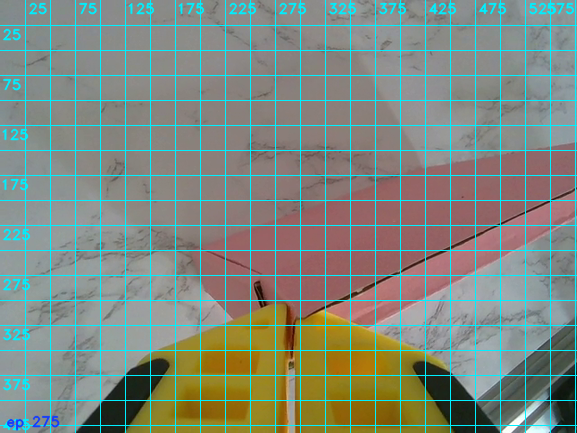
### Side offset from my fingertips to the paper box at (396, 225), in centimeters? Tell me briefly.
Approximately 3.8 cm to the right.

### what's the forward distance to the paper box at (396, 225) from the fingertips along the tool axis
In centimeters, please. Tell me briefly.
4.1 cm along the approach axis.

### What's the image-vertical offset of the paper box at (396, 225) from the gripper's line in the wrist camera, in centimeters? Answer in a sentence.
Offset is 0.7 cm up.

